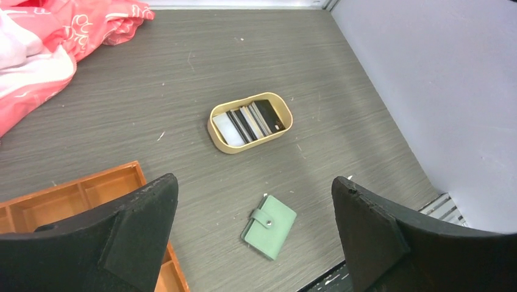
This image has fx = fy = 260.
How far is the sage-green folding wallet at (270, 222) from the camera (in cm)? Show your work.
True size ≈ 10.3 cm
Opposite edges: (257, 249), (281, 202)
Size in pixels = √((281 − 257)² + (249 − 202)²) = 53 px
Distance from the camera = focal length × true size ÷ size in pixels = 260 × 10.3 ÷ 53 = 50.5 cm
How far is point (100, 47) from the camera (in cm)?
53.9
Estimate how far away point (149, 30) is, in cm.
60.1
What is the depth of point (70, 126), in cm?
46.1
